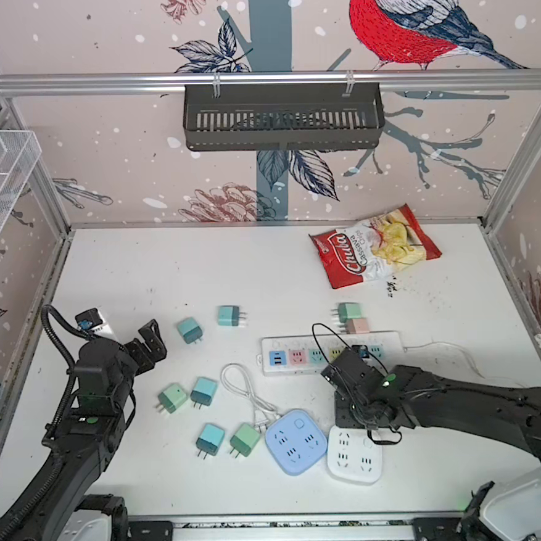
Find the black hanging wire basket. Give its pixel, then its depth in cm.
(218, 118), 95.6 cm
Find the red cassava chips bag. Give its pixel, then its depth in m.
(365, 250), 1.122 m
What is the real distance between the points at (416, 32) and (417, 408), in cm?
73.0
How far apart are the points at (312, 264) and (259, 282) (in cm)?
14.9
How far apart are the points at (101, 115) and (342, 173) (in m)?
0.61
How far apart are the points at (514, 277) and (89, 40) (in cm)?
115.1
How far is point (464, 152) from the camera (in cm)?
110.9
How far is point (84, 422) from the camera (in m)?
0.63
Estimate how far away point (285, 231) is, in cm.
126.6
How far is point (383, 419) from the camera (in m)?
0.65
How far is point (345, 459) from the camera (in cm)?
81.3
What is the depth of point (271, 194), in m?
1.21
